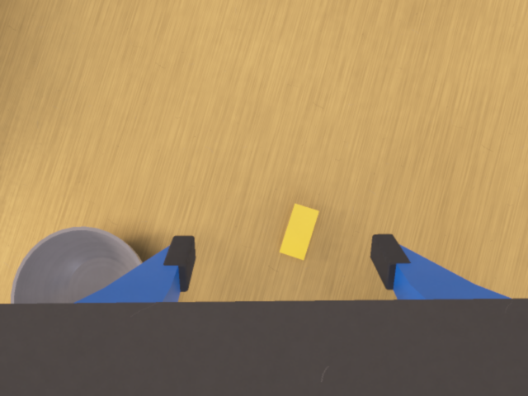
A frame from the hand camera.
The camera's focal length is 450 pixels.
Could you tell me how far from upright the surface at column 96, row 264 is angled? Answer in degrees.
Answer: 83
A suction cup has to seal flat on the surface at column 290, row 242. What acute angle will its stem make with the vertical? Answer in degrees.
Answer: 0
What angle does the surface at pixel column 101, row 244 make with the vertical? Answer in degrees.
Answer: 37
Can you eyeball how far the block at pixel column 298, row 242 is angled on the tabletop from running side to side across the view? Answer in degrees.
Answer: 72
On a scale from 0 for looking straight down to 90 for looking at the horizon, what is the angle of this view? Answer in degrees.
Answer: 7
